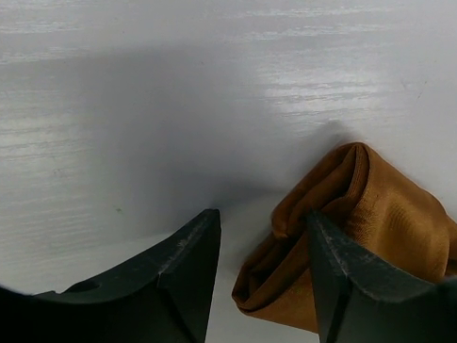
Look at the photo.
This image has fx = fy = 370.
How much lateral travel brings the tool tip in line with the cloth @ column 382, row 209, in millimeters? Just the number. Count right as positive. +47
